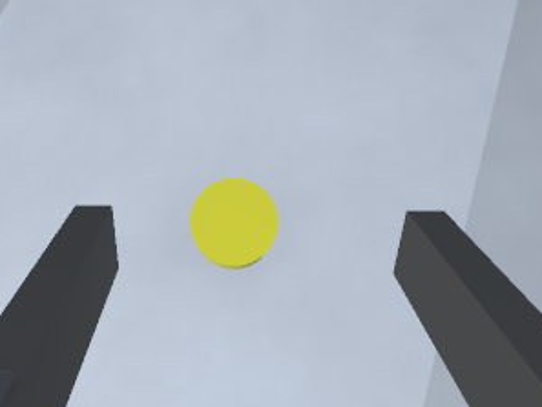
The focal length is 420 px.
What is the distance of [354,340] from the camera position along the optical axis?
0.169 metres

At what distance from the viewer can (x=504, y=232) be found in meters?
0.185

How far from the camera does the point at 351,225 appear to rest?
178mm

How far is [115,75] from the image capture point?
0.595 feet

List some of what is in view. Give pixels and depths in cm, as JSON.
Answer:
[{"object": "cylinder", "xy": [234, 223], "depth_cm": 15.1}]

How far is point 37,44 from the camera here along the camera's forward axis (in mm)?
180

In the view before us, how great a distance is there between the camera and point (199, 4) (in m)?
0.193

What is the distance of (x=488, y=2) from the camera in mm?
208

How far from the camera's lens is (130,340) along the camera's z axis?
16.0 centimetres
